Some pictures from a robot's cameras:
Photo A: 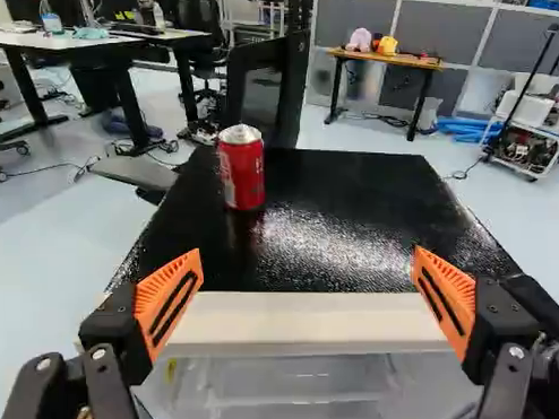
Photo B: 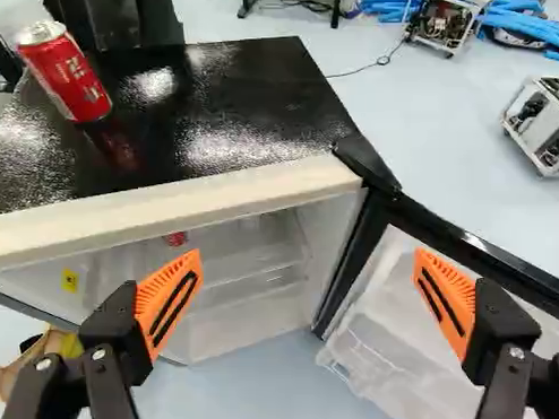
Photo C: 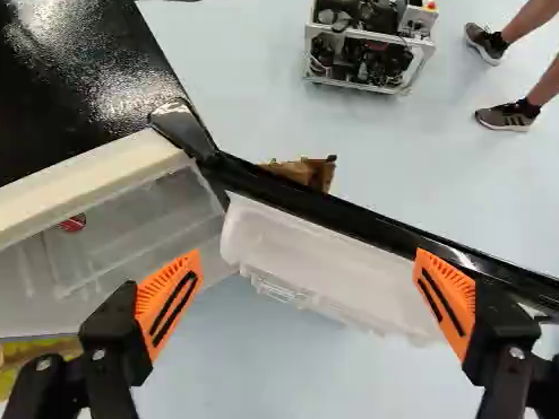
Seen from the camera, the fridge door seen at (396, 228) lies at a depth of 0.30 m.
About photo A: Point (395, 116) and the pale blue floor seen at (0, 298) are 3.39 m apart.
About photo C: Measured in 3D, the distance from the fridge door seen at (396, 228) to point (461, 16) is 2.14 m.
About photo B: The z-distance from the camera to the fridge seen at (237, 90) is 0.43 m.
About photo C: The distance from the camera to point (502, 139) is 1.27 m.
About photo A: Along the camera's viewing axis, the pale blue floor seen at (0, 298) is 1.19 m out.
